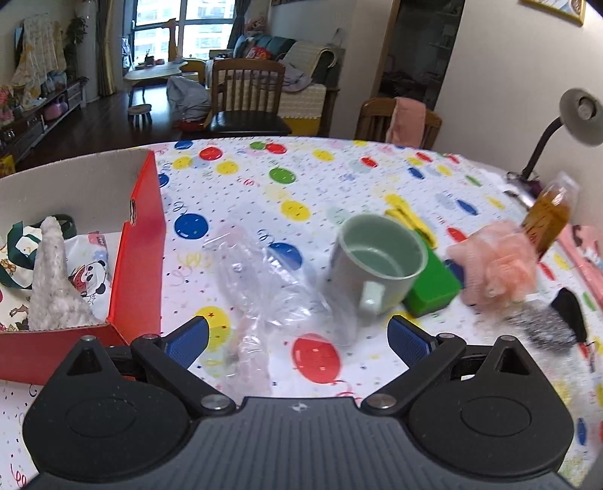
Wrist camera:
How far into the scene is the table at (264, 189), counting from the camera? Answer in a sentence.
From where the picture was taken, the table at (264, 189) is about 416 millimeters away.
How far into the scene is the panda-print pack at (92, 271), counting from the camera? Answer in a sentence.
From where the picture was taken, the panda-print pack at (92, 271) is about 209 millimeters away.
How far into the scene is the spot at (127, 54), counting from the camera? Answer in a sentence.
From where the picture was taken, the spot at (127, 54) is about 3166 millimeters away.
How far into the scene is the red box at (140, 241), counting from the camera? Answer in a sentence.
From where the picture was taken, the red box at (140, 241) is about 201 millimeters away.
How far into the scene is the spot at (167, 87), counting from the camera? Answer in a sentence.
From where the picture was taken, the spot at (167, 87) is about 1927 millimeters away.
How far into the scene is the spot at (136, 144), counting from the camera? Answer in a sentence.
From where the picture was taken, the spot at (136, 144) is about 2041 millimeters away.
